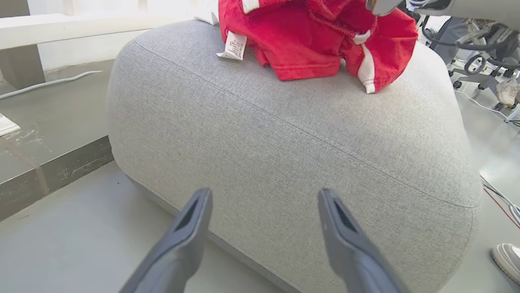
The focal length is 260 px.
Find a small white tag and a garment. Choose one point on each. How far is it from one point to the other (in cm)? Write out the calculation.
Small white tag: at (235, 44), depth ≈ 32.4 cm
Garment: at (305, 31), depth ≈ 32.0 cm
Difference across the image ≈ 8.7 cm
Depth difference = 32.4 - 32.0 = 0.4 cm
Straight-line distance = √(difference across the image² + depth difference²) = √(8.7² + 0.4²) = 8.7 cm
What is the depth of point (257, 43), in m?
0.308
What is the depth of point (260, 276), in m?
0.496
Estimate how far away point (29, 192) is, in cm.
45.9
